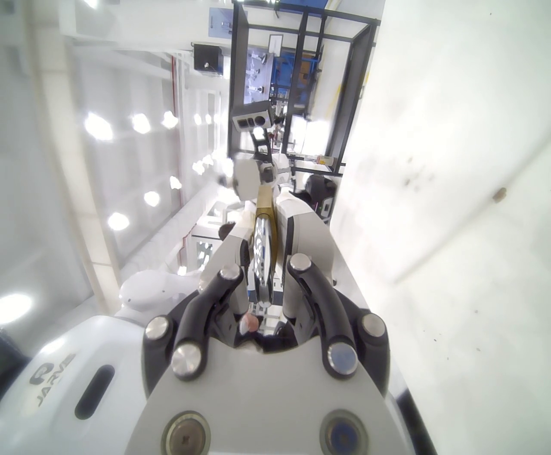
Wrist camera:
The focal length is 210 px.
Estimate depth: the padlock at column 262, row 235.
101 mm

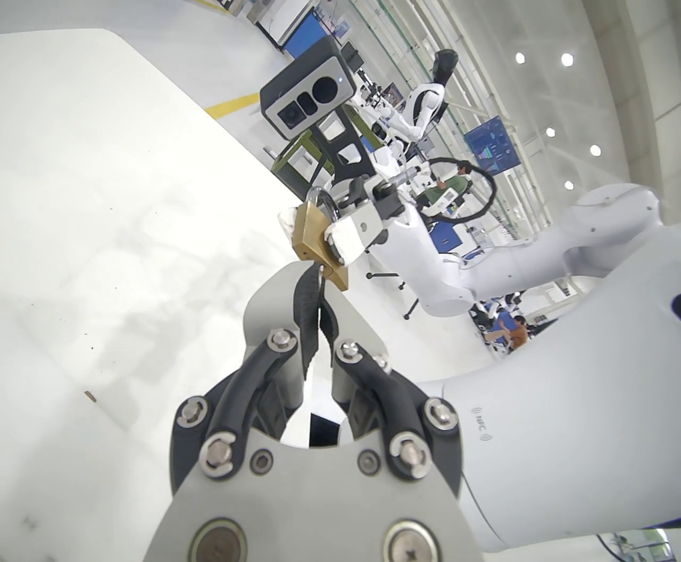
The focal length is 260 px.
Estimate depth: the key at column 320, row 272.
125 mm

